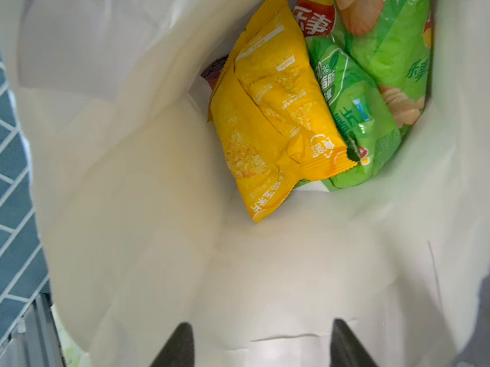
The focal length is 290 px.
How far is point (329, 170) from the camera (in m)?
0.219
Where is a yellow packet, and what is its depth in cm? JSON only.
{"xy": [282, 143], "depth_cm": 22.4}
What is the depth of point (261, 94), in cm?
22.7
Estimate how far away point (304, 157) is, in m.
0.220
